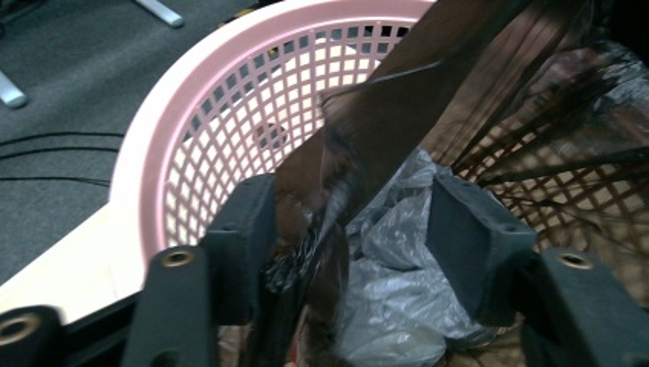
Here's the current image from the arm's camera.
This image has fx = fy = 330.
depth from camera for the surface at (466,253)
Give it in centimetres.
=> About 7.8 centimetres.
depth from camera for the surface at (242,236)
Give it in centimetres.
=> About 7.4 centimetres.
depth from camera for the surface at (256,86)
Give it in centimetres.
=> About 21.7 centimetres.
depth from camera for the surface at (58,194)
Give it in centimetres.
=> About 111.3 centimetres.
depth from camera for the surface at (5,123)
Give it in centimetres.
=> About 125.4 centimetres.
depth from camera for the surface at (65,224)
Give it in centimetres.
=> About 105.9 centimetres.
